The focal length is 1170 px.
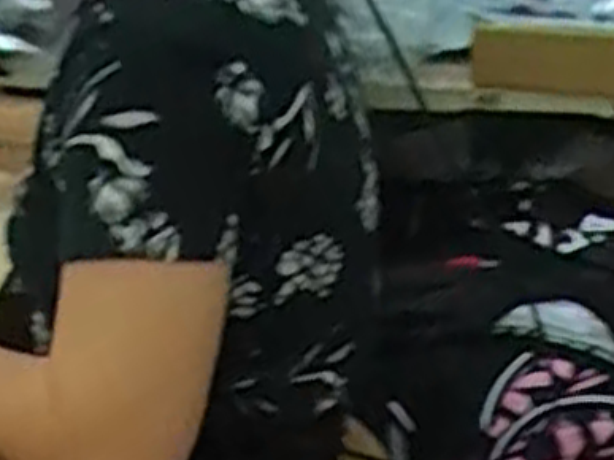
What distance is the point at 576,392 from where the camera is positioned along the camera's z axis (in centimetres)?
122.3

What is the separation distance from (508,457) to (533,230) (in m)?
0.28

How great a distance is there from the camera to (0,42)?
130.1 cm

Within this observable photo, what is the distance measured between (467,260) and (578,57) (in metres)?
0.27

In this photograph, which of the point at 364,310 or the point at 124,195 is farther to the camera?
the point at 364,310

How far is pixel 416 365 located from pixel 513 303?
0.13 m

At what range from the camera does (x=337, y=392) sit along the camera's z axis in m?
0.93

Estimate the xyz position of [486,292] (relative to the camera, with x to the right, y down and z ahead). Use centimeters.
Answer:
(20.0, 7.0, 130.2)

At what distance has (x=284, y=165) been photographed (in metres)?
0.78

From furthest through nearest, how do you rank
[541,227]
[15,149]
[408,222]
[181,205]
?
[408,222]
[541,227]
[15,149]
[181,205]

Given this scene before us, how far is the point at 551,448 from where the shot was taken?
1.21 m

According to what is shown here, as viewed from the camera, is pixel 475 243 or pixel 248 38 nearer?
pixel 248 38

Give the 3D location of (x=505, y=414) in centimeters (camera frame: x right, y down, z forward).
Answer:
(20.8, 19.5, 122.2)

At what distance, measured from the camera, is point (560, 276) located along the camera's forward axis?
129.5 cm

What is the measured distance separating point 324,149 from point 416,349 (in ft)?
1.65

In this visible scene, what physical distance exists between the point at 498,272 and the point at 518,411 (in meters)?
0.18

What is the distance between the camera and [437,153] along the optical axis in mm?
1522

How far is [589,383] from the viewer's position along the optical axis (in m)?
1.23

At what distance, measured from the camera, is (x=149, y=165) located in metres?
0.73

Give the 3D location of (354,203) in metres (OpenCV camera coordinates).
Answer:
(0.035, -0.019, 0.858)

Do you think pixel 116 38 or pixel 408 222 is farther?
pixel 408 222

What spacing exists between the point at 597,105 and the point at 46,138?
694 mm

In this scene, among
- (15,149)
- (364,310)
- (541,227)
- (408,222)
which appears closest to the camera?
(364,310)
